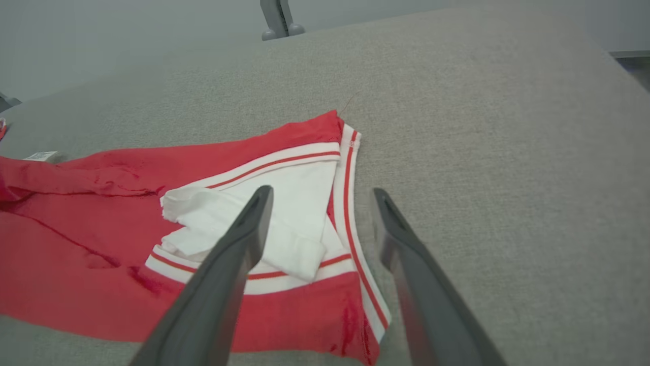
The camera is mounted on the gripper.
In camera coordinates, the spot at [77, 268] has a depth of 0.189 meters.
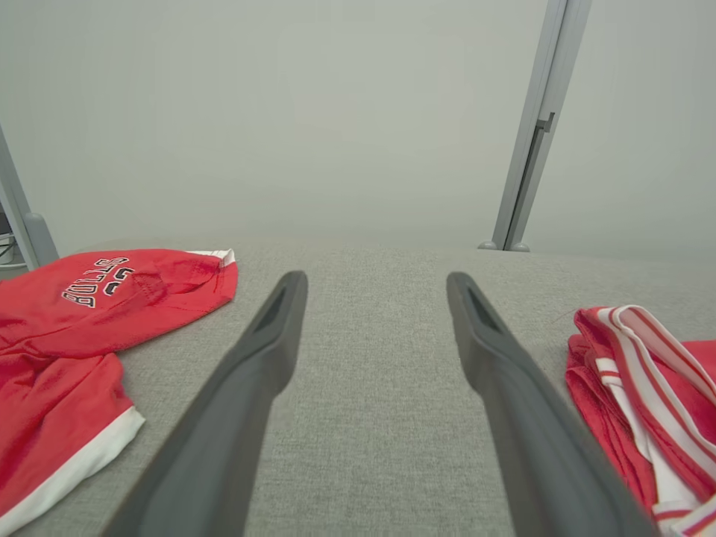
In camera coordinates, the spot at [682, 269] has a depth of 0.419 meters.
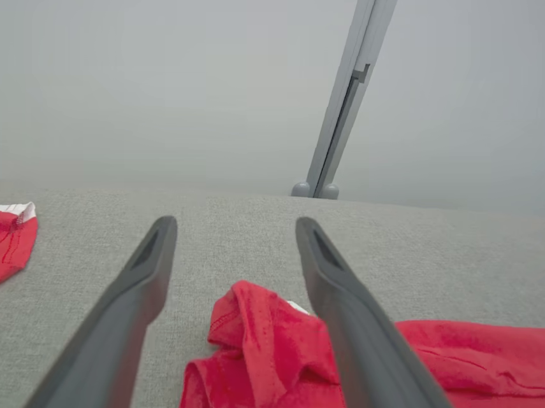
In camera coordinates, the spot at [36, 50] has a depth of 0.492 meters.
